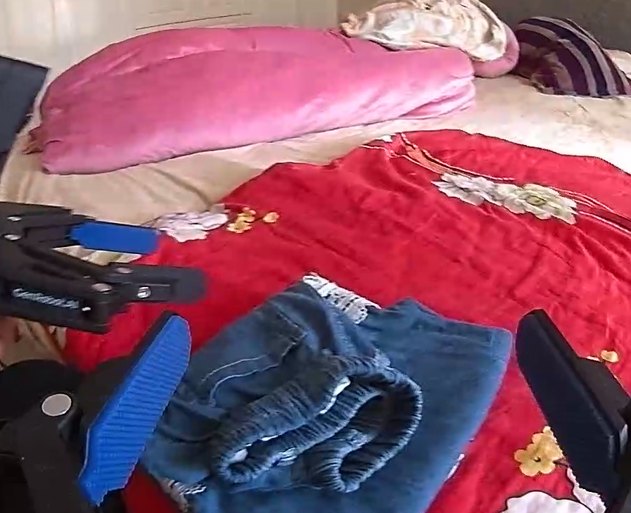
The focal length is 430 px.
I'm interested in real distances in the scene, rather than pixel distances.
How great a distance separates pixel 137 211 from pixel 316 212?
265 millimetres

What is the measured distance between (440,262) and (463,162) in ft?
1.004

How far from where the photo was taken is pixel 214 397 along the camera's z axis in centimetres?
25.2

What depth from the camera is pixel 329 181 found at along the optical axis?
55.3 centimetres

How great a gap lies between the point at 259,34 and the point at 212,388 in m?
1.012

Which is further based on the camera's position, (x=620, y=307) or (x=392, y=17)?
(x=392, y=17)

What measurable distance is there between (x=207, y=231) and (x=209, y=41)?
0.624 m

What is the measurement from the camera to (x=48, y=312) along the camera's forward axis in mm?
153

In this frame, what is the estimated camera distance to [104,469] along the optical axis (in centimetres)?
7.1

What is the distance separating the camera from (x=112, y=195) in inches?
25.14

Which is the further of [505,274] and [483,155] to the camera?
[483,155]

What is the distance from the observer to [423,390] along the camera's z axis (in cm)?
27.3

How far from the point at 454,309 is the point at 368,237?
0.459 feet

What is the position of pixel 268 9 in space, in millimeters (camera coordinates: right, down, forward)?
(-328, -1563, 2446)

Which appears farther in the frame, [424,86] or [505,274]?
[424,86]

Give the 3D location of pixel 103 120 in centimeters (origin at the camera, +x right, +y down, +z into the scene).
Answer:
(-41.3, -24.8, 73.7)

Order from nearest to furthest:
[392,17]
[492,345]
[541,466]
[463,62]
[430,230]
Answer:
[541,466]
[492,345]
[430,230]
[463,62]
[392,17]

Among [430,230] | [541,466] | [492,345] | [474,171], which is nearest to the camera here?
[541,466]

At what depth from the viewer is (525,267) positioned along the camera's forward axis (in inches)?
15.78

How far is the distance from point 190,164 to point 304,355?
1.799 ft

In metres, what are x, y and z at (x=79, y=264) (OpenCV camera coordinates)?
(-0.102, 0.006, 0.169)

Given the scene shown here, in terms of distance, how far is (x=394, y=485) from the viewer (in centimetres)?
22.4

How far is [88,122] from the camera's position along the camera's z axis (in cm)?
73.6
